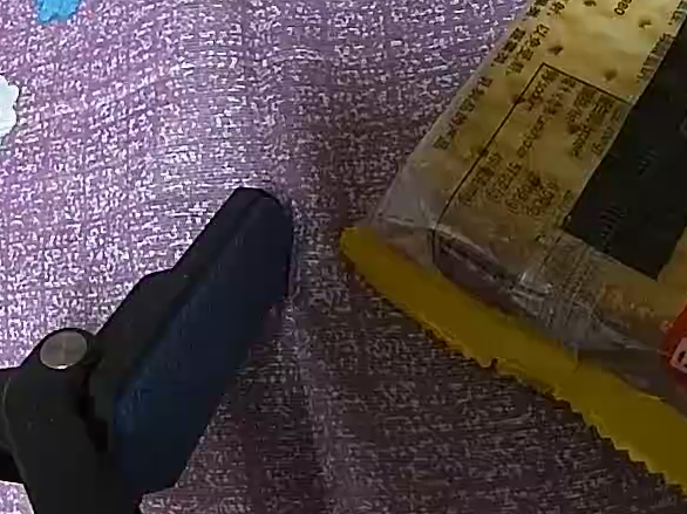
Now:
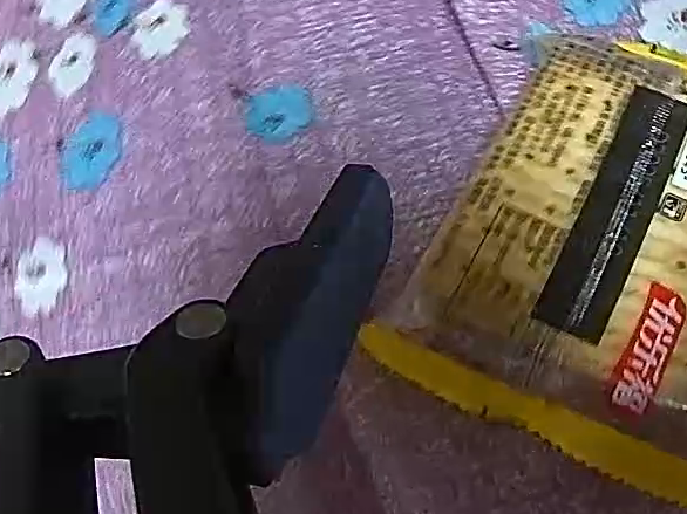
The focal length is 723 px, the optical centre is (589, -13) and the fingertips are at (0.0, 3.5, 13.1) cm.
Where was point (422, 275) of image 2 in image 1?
[421, 158]
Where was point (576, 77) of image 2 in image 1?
out of view
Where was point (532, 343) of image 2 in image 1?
[561, 267]
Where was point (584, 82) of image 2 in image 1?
out of view
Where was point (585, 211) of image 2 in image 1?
[660, 77]
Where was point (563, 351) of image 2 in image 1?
[605, 283]
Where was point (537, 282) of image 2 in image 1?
[578, 177]
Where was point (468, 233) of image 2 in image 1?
[490, 103]
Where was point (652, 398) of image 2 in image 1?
out of view
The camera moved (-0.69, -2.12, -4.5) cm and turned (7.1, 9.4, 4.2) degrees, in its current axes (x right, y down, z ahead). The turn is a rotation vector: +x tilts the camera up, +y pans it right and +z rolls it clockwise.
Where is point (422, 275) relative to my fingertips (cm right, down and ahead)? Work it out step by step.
Same point in image 1: (421, 158)
Lens distortion: significant, but it mostly cancels in the depth
With the camera's turn undone = (421, 158) rotated by (-7.1, -9.4, -4.2) degrees = (298, 286)
Disparity in x = 298 - 422 = -124 px
Pixels from centre = 298 - 589 = -291 px
Depth = (focal length * move right - pixels from centre * move ahead) / disparity = (723 * (-0.69) - (-291) * (-4.5)) / (-124) = (-498.87 - 1309.5) / (-124) = -1808.37 / (-124) = 14.6 cm
Right of the camera: about -3.6 cm
Down from the camera: about 6.3 cm
From the fingertips = (right, down, depth) - fingertips = (-3.6, 6.3, 14.6) - (0.0, 3.5, 13.1) = (-3.6, 2.8, 1.5) cm
Is that point where the fingertips would close? no
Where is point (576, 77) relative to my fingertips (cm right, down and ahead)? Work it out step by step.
Same point in image 1: out of view, so can't triangulate
Depth: about 16.7 cm
Right of the camera = (x - centre x) * depth / focal length = (576 - 589) * 16.7 / 723 = -0.3 cm
Down from the camera = (y - centre y) * depth / focal length = (77 - (-13)) * 16.7 / 723 = 2.1 cm
From the fingertips = (right, down, depth) - fingertips = (-0.3, 2.1, 16.7) - (0.0, 3.5, 13.1) = (-0.3, -1.4, 3.6) cm
Is that point where the fingertips would close? no
